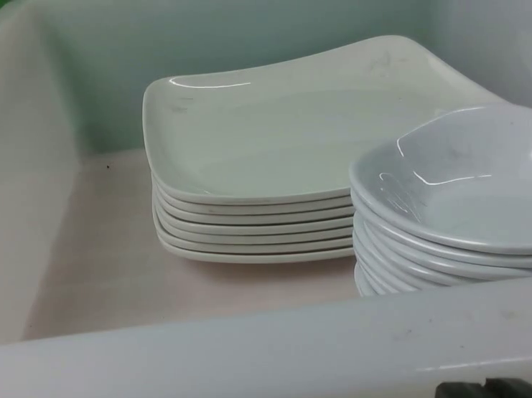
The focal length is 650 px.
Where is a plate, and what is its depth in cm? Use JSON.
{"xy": [260, 131], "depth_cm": 51.4}
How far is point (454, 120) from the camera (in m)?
0.343
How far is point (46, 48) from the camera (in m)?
0.540
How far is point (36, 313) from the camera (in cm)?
41.9
